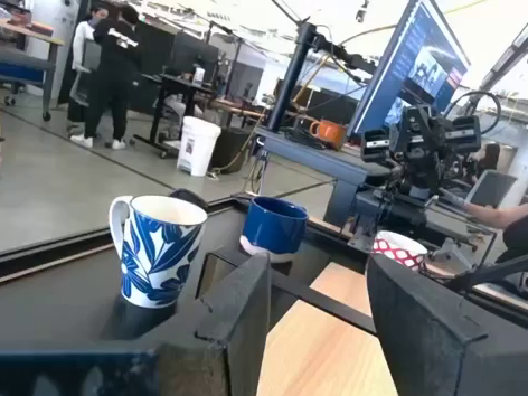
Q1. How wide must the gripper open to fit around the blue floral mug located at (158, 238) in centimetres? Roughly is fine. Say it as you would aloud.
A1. Nine centimetres

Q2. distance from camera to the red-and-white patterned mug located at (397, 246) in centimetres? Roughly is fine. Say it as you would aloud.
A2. Fifty-six centimetres

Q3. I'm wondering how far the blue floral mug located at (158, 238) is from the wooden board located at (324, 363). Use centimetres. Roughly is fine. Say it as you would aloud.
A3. Twenty centimetres

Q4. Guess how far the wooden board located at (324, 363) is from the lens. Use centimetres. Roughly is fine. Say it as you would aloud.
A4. Thirty-three centimetres

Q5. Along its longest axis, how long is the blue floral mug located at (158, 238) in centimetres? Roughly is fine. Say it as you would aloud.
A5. Twelve centimetres

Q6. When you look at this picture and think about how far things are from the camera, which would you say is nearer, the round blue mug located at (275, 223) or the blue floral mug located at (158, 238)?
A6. The blue floral mug

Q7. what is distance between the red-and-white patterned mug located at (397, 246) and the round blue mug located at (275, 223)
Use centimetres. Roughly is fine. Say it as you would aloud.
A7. Nineteen centimetres

